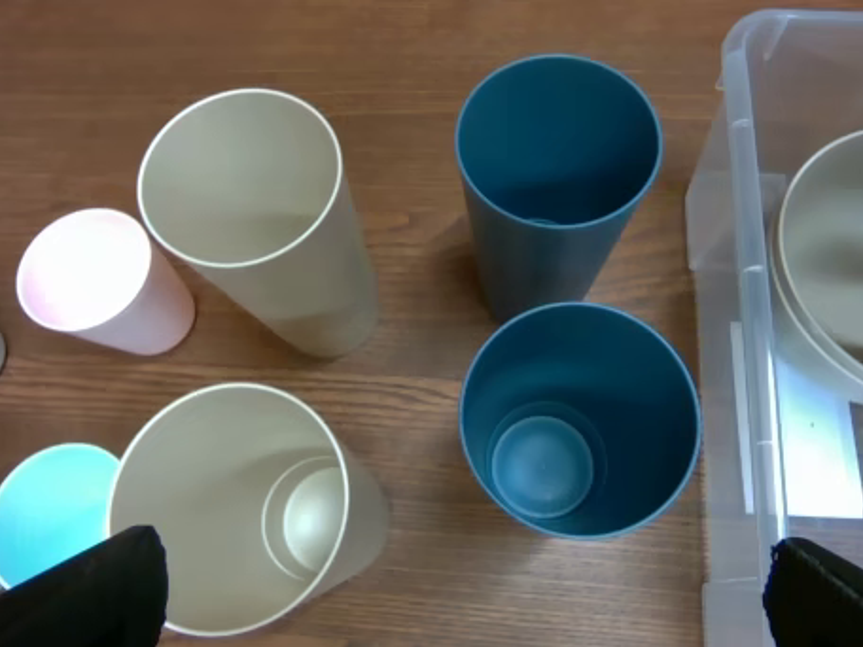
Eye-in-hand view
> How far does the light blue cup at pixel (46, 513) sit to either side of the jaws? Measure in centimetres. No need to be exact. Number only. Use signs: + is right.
-23
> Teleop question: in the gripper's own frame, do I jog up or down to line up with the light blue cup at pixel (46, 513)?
down
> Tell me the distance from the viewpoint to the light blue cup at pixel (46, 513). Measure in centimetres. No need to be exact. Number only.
34
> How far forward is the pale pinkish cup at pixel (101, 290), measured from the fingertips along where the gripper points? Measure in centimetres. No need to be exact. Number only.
27
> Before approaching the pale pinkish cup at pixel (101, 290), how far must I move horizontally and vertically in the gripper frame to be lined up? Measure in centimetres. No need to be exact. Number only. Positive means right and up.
-22, -6
